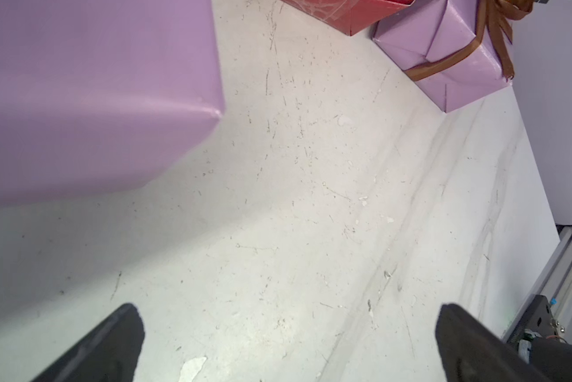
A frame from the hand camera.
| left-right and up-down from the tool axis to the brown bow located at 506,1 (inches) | right: 9.1, up: 3.1 |
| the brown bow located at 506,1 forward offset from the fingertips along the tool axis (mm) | 298 |
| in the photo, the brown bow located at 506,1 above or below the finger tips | above |
